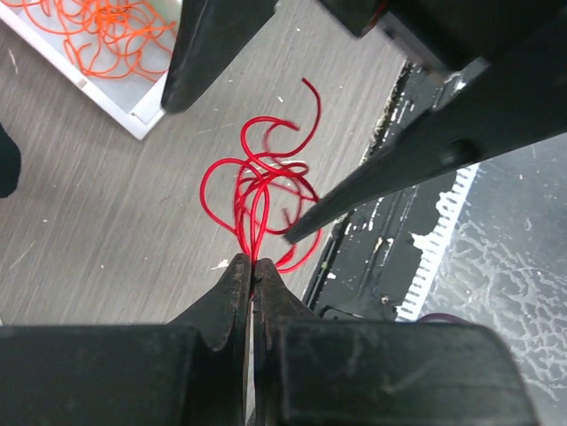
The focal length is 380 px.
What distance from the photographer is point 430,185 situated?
1.534ft

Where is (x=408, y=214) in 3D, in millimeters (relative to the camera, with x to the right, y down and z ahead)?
(147, 2, 465)

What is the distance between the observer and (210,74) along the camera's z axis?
0.529ft

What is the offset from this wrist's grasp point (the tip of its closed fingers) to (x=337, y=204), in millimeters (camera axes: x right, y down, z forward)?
(32, -22, -14)

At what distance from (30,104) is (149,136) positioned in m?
0.119

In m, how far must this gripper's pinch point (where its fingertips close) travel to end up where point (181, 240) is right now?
0.276

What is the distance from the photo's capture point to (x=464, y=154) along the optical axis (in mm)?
104

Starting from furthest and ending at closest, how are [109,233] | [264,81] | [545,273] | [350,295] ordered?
[545,273], [350,295], [264,81], [109,233]

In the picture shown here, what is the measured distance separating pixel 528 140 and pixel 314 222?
2.86 inches

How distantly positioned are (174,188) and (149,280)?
0.334 feet

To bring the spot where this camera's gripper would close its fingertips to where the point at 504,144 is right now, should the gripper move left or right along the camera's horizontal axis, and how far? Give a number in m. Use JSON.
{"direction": "right", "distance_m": 0.066}

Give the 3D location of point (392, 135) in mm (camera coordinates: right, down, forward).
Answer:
(127, -90, 457)

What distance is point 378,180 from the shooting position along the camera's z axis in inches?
4.82

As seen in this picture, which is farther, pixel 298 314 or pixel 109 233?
pixel 109 233

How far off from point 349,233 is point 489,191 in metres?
0.187

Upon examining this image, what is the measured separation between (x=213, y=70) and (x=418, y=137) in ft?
0.306

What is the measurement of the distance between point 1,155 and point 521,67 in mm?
301

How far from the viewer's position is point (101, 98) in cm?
31.2

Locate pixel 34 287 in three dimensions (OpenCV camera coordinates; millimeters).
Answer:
(-256, 76, 374)

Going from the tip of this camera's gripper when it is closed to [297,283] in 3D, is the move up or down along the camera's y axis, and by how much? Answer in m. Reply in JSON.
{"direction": "down", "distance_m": 0.062}

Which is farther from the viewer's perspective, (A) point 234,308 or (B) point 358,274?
(B) point 358,274

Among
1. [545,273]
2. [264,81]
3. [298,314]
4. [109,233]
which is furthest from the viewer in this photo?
[545,273]

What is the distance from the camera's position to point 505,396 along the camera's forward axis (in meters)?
0.032

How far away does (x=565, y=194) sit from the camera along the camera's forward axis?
0.513m

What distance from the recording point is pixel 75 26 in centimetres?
36.6

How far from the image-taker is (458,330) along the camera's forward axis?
36mm

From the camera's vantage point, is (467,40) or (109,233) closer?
(467,40)
